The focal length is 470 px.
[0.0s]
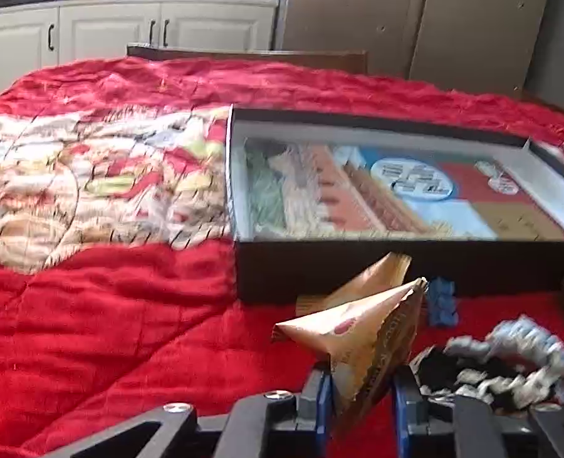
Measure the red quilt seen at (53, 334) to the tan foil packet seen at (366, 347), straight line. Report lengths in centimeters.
17.0

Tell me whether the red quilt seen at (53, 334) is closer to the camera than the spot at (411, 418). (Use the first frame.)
no

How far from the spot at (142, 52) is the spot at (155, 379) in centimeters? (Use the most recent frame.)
75.4

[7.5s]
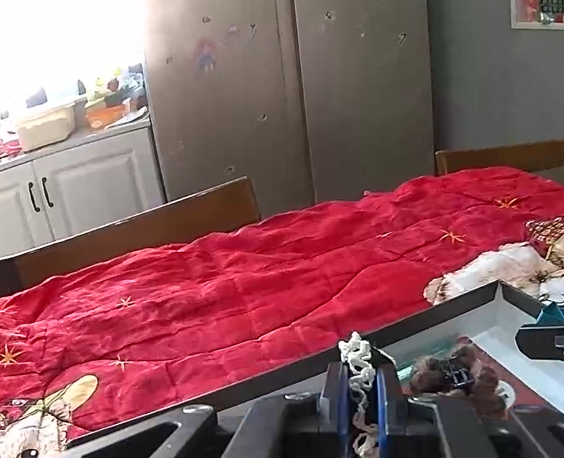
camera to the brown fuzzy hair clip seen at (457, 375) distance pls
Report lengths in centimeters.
24.3

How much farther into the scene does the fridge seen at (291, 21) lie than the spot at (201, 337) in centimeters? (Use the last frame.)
92.0

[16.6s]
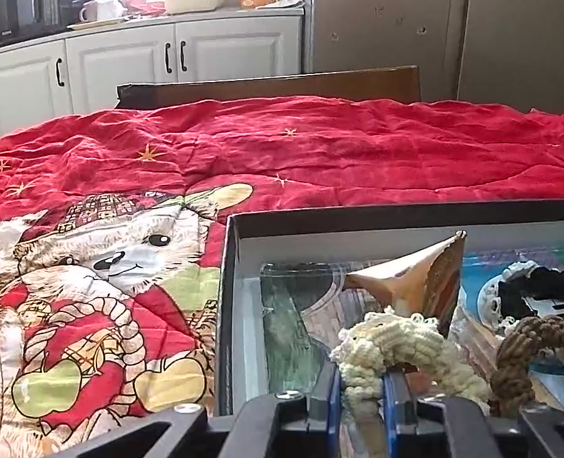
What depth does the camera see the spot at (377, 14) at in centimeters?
122.7

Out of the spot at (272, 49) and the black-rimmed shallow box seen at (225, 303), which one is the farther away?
spot at (272, 49)

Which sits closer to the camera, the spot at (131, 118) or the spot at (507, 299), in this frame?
spot at (507, 299)

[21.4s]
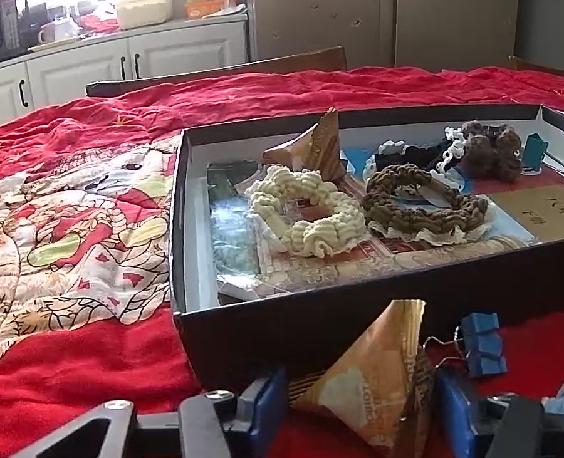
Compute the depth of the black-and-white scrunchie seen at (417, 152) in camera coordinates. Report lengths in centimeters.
33.3

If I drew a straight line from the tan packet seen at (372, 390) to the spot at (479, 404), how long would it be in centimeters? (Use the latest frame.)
4.4

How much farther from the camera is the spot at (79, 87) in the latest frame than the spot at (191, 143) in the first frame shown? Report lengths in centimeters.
127.5

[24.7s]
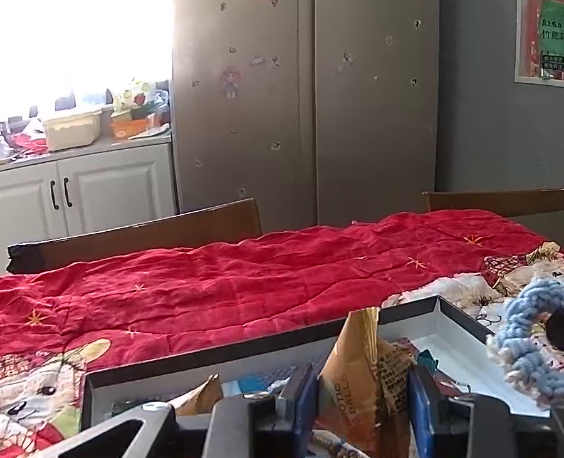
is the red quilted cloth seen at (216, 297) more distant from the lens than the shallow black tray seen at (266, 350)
yes

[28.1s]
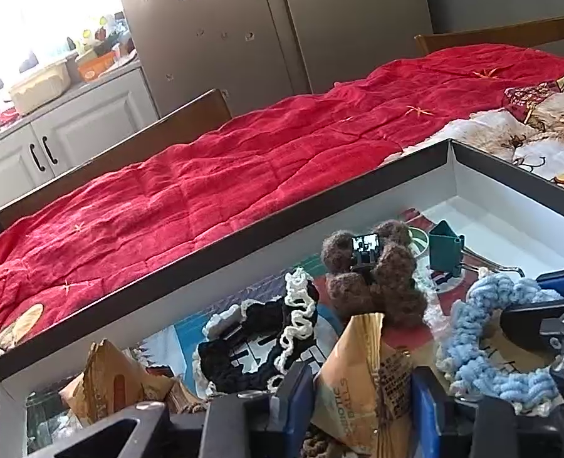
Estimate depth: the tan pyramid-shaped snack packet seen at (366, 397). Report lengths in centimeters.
13.5

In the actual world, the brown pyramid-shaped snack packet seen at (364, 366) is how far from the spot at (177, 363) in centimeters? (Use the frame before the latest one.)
25.0

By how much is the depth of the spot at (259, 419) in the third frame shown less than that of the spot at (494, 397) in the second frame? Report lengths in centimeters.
14.7

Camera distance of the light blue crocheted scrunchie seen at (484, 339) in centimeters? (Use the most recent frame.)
17.5

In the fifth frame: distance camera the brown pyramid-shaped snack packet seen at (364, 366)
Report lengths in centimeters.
13.9

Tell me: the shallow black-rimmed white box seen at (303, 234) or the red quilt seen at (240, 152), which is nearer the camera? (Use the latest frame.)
shallow black-rimmed white box

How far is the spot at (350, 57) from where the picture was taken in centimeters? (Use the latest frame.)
137.8

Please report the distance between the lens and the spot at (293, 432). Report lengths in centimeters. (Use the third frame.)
9.7

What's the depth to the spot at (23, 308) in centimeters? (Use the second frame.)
46.5

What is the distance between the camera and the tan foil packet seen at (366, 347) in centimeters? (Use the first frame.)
12.6

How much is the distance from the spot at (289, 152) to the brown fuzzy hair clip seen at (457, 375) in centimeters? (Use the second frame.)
123.7

